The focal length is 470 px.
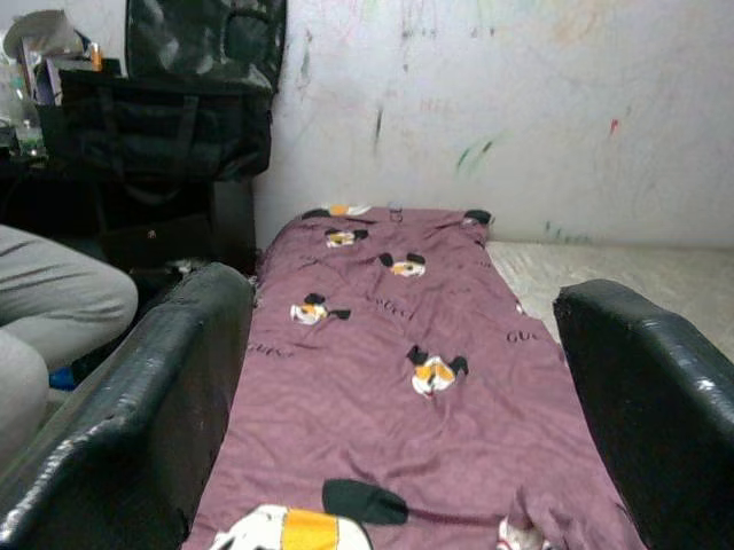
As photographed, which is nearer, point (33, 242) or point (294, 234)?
point (33, 242)

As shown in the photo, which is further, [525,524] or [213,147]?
[213,147]

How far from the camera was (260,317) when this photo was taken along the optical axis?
946mm

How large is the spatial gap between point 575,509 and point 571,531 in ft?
0.141

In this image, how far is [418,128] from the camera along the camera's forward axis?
55.40 inches

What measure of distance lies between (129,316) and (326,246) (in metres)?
0.527

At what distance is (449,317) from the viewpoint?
0.960m

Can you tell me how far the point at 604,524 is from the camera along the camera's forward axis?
1.500 ft

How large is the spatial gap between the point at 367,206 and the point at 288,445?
957 millimetres

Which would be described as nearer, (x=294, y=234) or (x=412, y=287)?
(x=412, y=287)

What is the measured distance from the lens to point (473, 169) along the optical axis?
1449 millimetres

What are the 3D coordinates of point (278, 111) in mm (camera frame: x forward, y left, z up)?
(1386, 262, 462)

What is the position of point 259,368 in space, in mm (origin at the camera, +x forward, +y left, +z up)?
(793, 181, -173)

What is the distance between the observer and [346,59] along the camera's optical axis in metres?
1.339

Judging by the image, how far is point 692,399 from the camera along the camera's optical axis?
62 millimetres

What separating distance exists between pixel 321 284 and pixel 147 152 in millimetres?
488

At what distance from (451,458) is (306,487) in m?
0.187

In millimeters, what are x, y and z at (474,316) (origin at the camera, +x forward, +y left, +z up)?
(961, -223, -103)

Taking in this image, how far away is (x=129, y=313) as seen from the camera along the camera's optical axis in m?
0.910

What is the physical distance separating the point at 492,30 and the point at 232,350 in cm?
145.7

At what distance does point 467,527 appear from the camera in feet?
1.686

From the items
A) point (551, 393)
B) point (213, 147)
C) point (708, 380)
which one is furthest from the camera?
point (213, 147)

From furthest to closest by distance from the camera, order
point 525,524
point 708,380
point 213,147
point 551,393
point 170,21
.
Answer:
point 170,21
point 213,147
point 551,393
point 525,524
point 708,380
